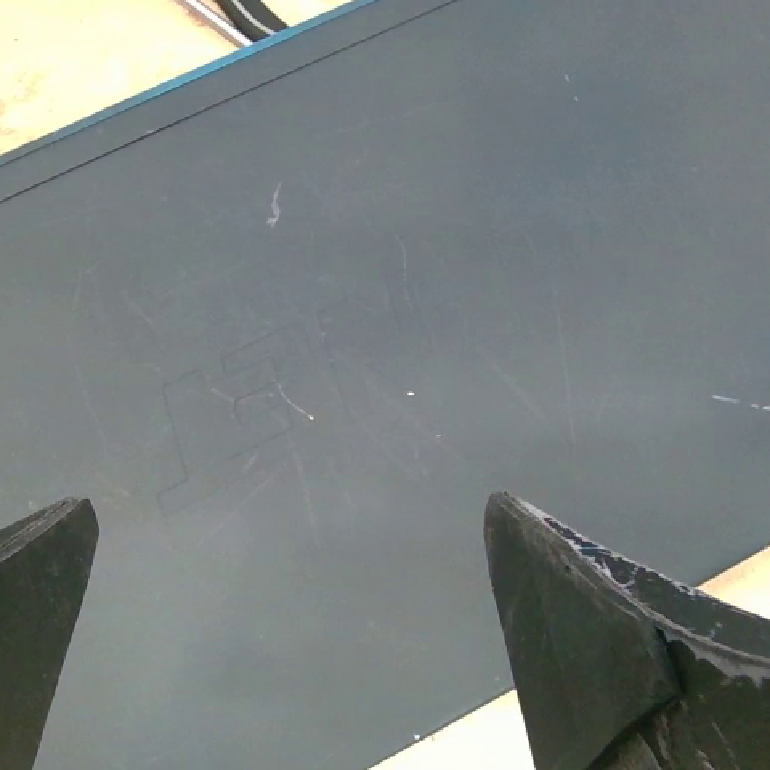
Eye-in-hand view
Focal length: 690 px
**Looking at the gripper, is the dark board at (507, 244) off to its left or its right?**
right

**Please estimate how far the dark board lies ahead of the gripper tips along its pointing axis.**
161 mm

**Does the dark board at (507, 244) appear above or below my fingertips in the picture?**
above

